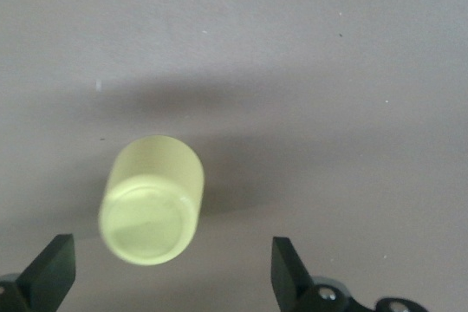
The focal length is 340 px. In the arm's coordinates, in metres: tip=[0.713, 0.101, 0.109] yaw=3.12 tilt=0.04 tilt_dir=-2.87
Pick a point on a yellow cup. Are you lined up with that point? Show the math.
Yellow cup: pixel (153, 194)
Going straight down, the gripper lands at: (177, 221)
Error right in the image ≈ -0.013 m
Error up in the image ≈ 0.016 m
Image right, in the arm's axes = (cos(yaw), sin(yaw)) = (cos(3.12), sin(3.12)) = (-1.000, 0.022)
Image up, in the arm's axes = (-sin(yaw), cos(yaw)) = (-0.022, -1.000)
Move = error right × image right + error up × image up = -0.013 × (-1.000, 0.022) + 0.016 × (-0.022, -1.000) = (0.013, -0.016) m
New position = tip + move = (0.713, 0.101) + (0.013, -0.016) = (0.726, 0.085) m
Length of the move = √(0.013² + (-0.016)²) = 0.021 m
Lined up (within 0.02 m)? 0.021 ≥ 0.02, so no
